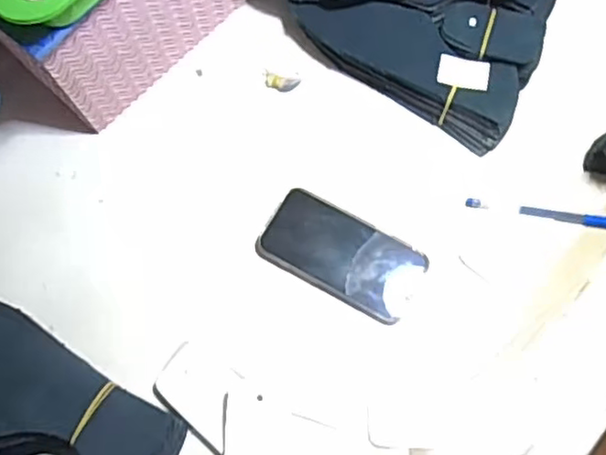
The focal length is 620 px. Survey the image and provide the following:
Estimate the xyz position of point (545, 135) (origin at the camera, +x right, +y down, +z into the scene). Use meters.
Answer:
(0.244, -0.093, 0.625)

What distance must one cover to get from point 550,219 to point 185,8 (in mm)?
406

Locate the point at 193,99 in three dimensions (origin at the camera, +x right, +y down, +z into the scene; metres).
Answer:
(-0.115, -0.136, 0.650)

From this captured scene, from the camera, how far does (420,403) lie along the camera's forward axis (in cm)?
54.6

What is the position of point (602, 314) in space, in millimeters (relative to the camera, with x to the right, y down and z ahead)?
(271, 78, 566)

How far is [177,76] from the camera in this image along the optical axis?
655mm

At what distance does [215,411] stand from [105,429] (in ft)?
0.291

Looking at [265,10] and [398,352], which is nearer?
[398,352]

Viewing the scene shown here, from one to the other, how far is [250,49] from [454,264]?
0.310 metres

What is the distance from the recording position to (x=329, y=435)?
0.541 meters

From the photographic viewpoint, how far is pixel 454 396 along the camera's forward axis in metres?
0.545

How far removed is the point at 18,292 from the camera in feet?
1.925

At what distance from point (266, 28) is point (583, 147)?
35.1 centimetres

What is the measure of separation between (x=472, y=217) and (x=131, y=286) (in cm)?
33.2

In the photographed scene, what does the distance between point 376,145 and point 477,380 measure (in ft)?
0.809

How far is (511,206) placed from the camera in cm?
58.9

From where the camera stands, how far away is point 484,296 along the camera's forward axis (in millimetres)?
563

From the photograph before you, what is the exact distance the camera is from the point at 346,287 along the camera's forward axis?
57.0 cm

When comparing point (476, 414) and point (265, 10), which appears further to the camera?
point (265, 10)

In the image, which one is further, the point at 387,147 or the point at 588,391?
the point at 387,147

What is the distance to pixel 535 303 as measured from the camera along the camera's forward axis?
0.562 metres
